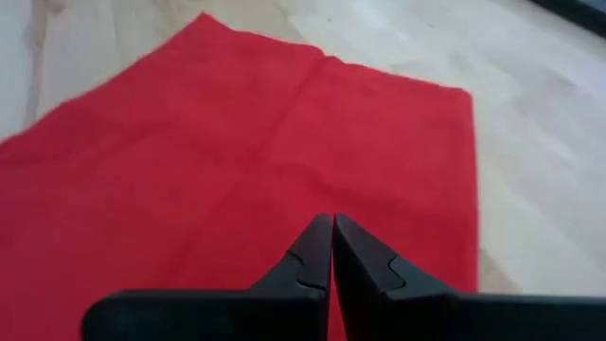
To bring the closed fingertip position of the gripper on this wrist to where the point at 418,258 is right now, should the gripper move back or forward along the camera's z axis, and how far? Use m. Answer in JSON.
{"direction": "forward", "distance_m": 0.027}

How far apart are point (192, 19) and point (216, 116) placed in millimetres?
135

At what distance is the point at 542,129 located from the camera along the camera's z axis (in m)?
0.208

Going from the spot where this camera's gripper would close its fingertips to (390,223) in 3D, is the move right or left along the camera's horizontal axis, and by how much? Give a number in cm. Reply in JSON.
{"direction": "right", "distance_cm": 3.1}

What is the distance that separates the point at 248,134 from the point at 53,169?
0.315 feet

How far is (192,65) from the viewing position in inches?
8.39

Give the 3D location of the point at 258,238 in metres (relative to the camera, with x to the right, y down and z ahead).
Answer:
(-0.020, 0.029, 0.135)

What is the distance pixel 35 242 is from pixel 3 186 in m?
0.039

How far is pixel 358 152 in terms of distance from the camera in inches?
6.82

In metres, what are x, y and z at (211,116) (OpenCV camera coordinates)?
(-0.054, -0.032, 0.180)

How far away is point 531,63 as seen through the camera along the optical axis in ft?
0.871

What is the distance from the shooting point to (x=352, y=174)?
0.162 m

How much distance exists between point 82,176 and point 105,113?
4.7 cm

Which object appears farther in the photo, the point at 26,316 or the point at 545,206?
the point at 545,206

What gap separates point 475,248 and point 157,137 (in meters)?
0.171

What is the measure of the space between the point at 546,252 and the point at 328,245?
0.132 metres

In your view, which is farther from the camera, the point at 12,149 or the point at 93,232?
the point at 12,149

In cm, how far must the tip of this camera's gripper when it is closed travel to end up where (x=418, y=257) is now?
5.3

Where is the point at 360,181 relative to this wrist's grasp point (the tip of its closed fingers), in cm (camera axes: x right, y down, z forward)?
(1.9, -1.4, 5.1)

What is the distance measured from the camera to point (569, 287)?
0.136m

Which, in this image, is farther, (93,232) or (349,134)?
(349,134)

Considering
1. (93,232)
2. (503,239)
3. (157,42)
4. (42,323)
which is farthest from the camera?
(157,42)

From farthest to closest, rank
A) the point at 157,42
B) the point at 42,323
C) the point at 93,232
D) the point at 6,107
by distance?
1. the point at 157,42
2. the point at 6,107
3. the point at 93,232
4. the point at 42,323

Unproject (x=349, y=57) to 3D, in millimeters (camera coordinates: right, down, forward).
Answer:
(37, -92, 244)

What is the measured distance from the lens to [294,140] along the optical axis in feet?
0.570

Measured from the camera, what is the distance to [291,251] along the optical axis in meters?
0.074

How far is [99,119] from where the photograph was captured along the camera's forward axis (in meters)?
0.170
